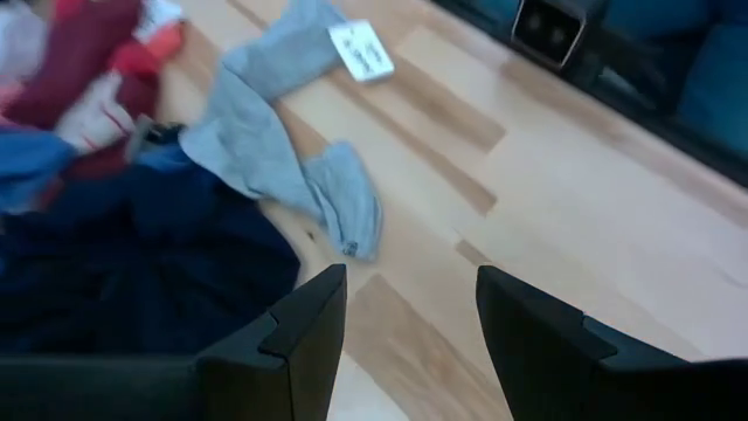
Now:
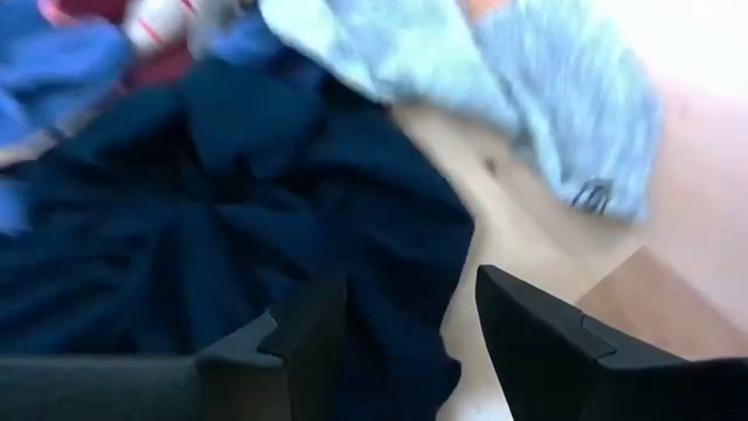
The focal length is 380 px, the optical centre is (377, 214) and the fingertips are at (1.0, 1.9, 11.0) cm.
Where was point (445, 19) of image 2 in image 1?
[287, 159]
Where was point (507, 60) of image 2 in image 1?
[317, 183]
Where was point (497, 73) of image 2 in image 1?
[312, 189]
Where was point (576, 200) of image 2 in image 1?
[344, 250]
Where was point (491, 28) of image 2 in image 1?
[309, 166]
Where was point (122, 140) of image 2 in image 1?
[88, 217]
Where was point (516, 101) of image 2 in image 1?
[320, 204]
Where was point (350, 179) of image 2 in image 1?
[234, 241]
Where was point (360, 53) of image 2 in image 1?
[240, 172]
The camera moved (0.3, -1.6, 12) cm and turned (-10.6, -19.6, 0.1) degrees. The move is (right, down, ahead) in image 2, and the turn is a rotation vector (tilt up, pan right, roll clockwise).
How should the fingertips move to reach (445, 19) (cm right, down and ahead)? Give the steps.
Match in image 1: (287, 159)
Lens distortion: small
With the camera's turn undone = (287, 159) rotated by (10.6, 19.6, -0.1) degrees = (418, 86)
Disparity in y = 86 - 19 = 67 px
Pixels from centre = 86 - 214 = -128 px
Depth = (focal length * move down - pixels from centre * move ahead) / disparity = (380 * (-1.6) - (-128) * 12) / 67 = (-608 - (-1536)) / 67 = 928 / 67 = 13.9 cm
Right of the camera = (x - centre x) * depth / focal length = (445 - 377) * 13.9 / 380 = 2.5 cm
Down from the camera = (y - centre y) * depth / focal length = (19 - 214) * 13.9 / 380 = -7.1 cm
From the fingertips = (right, down, depth) - fingertips = (2.5, -7.1, 13.9) - (1.0, 1.9, 11.0) = (1.5, -9.0, 2.9) cm
Would closing now pinch that exact spot? no
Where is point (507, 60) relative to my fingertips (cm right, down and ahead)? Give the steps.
Match in image 1: (317, 183)
Lens distortion: small
With the camera's turn undone = (317, 183) rotated by (10.6, 19.6, -0.1) degrees = (449, 109)
Disparity in x = 449 - 507 = -58 px
Pixels from centre = 449 - 377 = 72 px
Depth = (focal length * move right - pixels from centre * move ahead) / disparity = (380 * 0.3 - 72 * 12) / (-58) = (114 - 864) / (-58) = -750 / (-58) = 12.9 cm
Right of the camera = (x - centre x) * depth / focal length = (507 - 377) * 12.9 / 380 = 4.4 cm
Down from the camera = (y - centre y) * depth / focal length = (60 - 214) * 12.9 / 380 = -5.2 cm
From the fingertips = (right, down, depth) - fingertips = (4.4, -5.2, 12.9) - (1.0, 1.9, 11.0) = (3.4, -7.1, 1.9) cm
Would closing now pinch that exact spot? no
